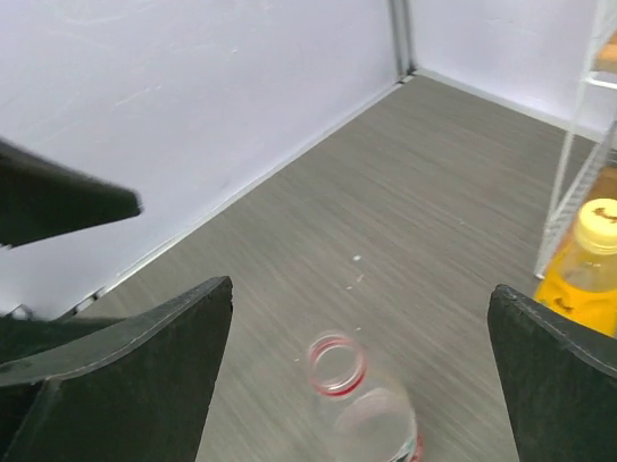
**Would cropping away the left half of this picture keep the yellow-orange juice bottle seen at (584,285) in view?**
Yes.

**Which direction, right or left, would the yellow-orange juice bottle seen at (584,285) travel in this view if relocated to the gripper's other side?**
Left.

